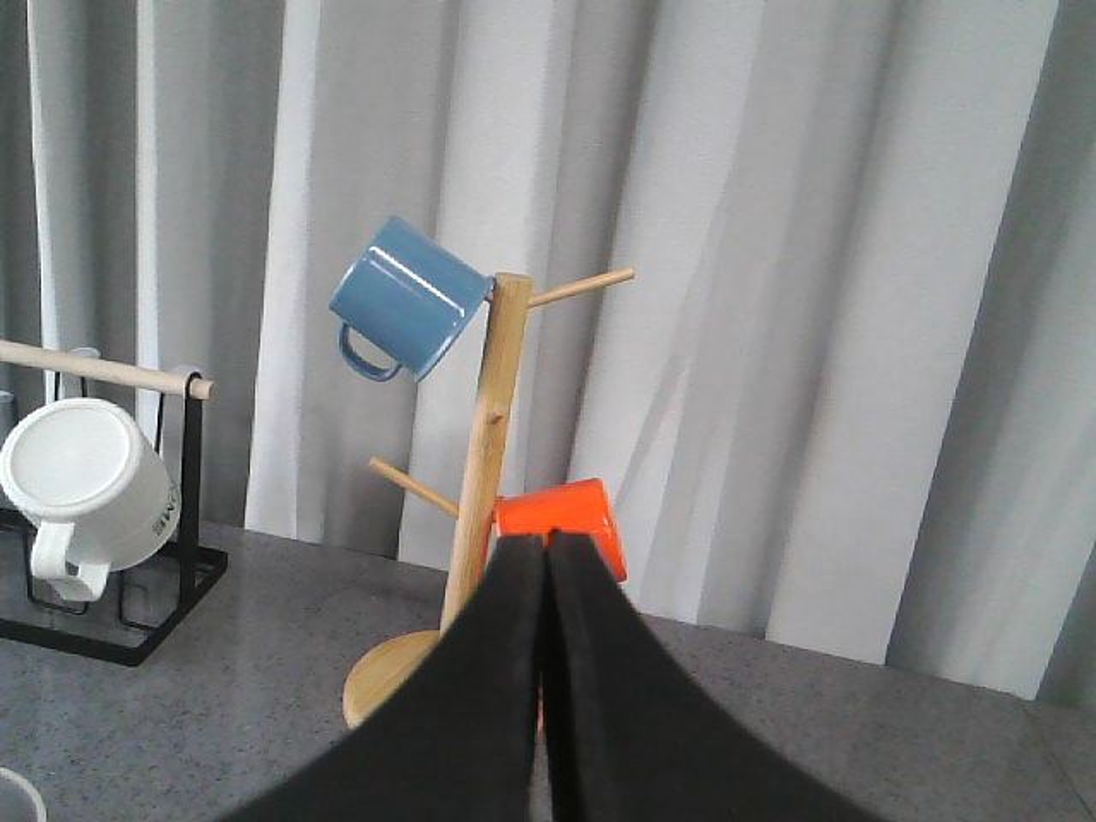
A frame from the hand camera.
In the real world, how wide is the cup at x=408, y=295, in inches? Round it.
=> ~3 inches.
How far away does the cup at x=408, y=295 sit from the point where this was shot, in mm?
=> ~445 millimetres.
